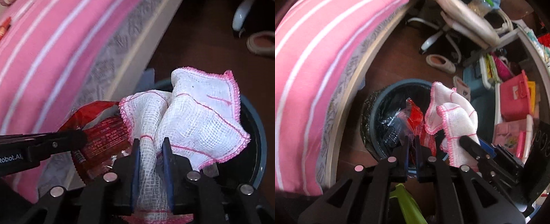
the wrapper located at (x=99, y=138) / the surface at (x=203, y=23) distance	31 in.
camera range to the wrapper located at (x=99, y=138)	7 in.
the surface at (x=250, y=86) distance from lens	21 in.
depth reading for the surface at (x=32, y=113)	11 in.
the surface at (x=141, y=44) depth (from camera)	18 in.
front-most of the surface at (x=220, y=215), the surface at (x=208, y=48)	The surface at (x=220, y=215).
